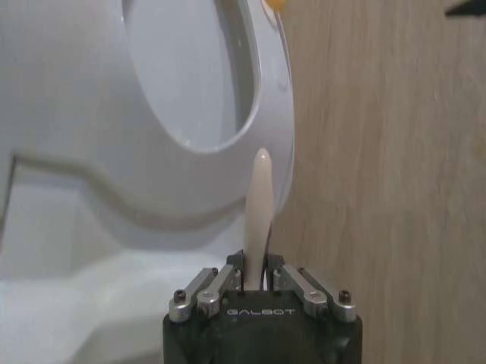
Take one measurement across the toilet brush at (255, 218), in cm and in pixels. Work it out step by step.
True size ≈ 2.3 cm
Endpoints: (244, 218), (272, 219)
Size in pixels = √((272 − 244)² + (219 − 218)²) = 28 px
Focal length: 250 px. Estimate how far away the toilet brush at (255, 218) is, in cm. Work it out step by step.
Distance = focal length × true size / size in pixels = 250 × 2.3 / 28 = 20.5 cm
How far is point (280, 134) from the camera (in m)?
0.403
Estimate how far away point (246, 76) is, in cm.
42.3
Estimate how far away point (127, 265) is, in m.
0.289
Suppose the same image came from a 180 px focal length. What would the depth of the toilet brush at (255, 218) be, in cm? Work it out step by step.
Distance = focal length × true size / size in pixels = 180 × 2.3 / 28 = 14.8 cm
